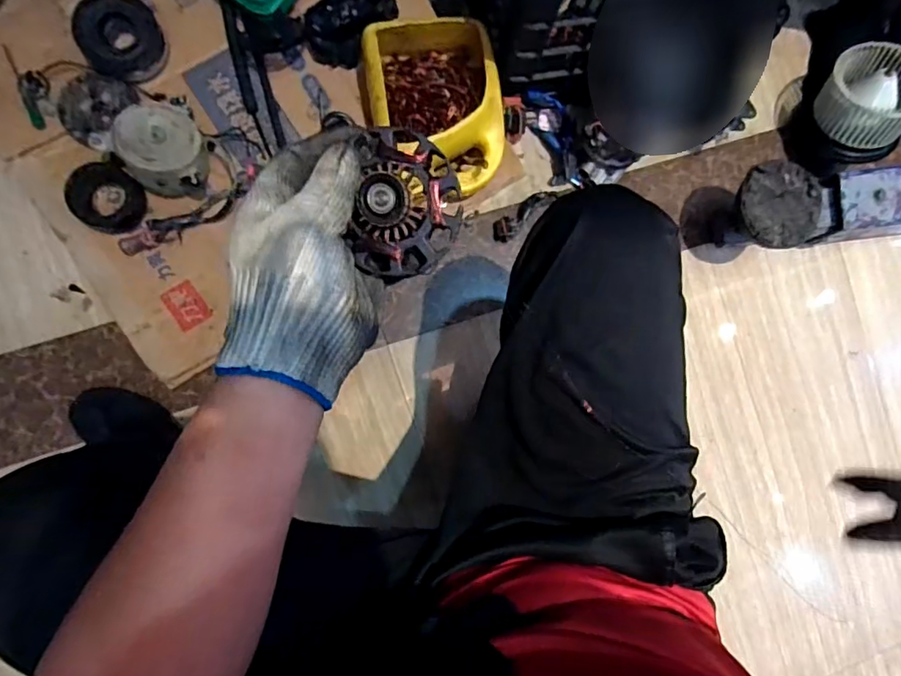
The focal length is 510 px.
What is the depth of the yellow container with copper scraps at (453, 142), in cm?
76.3
